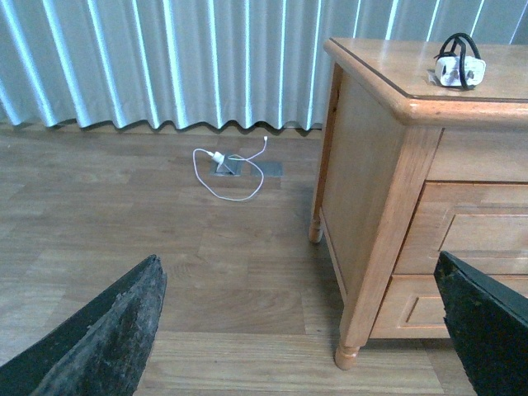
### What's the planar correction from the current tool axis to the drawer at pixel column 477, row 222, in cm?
right: 26; down: 15

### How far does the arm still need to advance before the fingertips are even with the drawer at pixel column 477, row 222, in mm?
260

